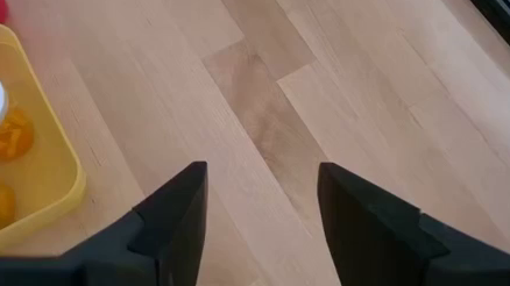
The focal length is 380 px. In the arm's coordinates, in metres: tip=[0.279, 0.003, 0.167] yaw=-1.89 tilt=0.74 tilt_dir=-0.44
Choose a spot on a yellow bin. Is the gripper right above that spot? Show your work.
Yellow bin: at (45, 177)
Where the gripper would land: (213, 227)
Gap right in the image ≈ -0.122 m
Gap up in the image ≈ 0.031 m
Image right, in the arm's axes = (cos(yaw), sin(yaw)) = (cos(-1.89), sin(-1.89)) = (-0.314, -0.949)
Image up, in the arm's axes = (-sin(yaw), cos(yaw)) = (0.949, -0.314)
Move = gap right × image right + gap up × image up = -0.122 × (-0.314, -0.949) + 0.031 × (0.949, -0.314) = (0.068, 0.106) m
Target = tip + move = (0.279, 0.003) + (0.068, 0.106) = (0.347, 0.109) m
Distance to move = √(0.068² + 0.106²) = 0.126 m
Lined up (within 0.02 m)? 0.126 ≥ 0.02, so no
